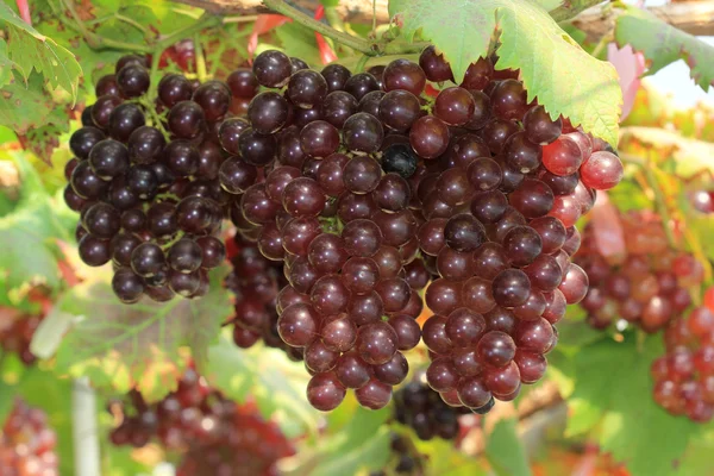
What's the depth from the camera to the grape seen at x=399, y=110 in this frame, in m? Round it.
0.56 metres.
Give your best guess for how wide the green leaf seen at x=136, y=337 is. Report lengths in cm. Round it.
12 centimetres.
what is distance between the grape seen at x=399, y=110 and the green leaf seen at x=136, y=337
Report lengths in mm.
326 millimetres.
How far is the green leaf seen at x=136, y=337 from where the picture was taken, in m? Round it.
0.81 metres.
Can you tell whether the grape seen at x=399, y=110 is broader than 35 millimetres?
No.
